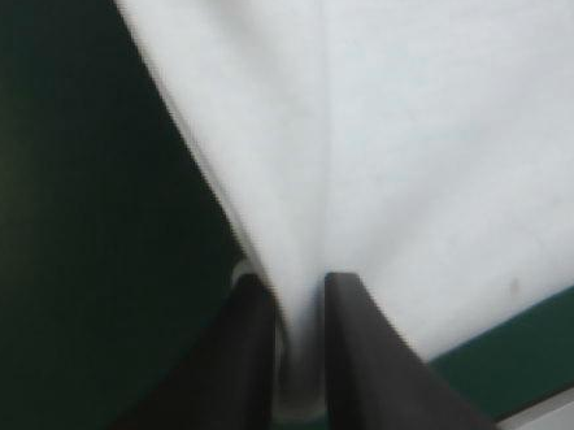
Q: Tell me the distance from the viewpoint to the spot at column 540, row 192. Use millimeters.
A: Looks like 179 millimeters.
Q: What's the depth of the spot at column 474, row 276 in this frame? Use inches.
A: Around 6.8 inches.
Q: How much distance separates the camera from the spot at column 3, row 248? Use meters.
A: Somewhere near 0.177 meters.
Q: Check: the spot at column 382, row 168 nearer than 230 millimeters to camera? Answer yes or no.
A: Yes.
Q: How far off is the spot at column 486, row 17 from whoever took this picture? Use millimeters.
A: 170 millimeters, roughly.
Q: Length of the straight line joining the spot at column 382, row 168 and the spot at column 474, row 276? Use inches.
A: About 1.6 inches, straight-line.
